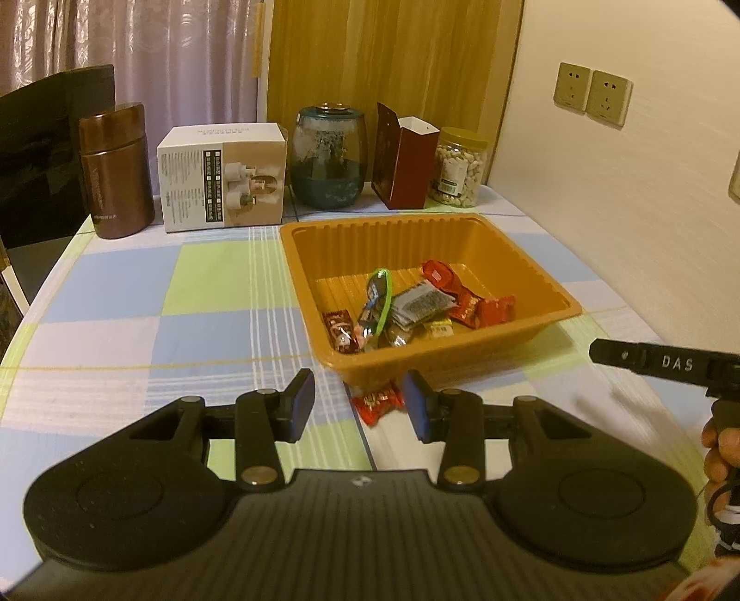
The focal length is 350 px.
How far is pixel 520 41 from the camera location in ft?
1.791

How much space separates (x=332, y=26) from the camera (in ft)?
1.522

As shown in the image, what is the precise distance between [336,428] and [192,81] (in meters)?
1.388

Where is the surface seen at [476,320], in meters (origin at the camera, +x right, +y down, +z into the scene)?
(0.126, 0.030, 0.365)

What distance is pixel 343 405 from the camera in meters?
0.276

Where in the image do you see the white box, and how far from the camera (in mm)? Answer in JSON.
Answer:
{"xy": [222, 178], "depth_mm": 432}

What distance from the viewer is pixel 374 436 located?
25.5 centimetres

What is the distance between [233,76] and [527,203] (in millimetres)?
1157

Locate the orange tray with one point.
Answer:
(527, 332)

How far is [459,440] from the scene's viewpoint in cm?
7.4

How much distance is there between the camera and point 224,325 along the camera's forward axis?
0.329 m

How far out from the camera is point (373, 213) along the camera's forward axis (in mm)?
565

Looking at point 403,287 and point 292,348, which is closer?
point 292,348

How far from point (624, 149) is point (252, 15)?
50.26 inches

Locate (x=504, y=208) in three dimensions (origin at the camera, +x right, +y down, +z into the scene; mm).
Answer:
(296, -173, 658)

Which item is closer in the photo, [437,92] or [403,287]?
[403,287]

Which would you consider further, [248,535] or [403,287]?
[403,287]

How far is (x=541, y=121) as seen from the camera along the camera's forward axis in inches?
22.19

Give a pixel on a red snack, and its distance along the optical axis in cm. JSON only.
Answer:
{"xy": [376, 402], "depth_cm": 26.2}

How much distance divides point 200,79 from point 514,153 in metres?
1.164
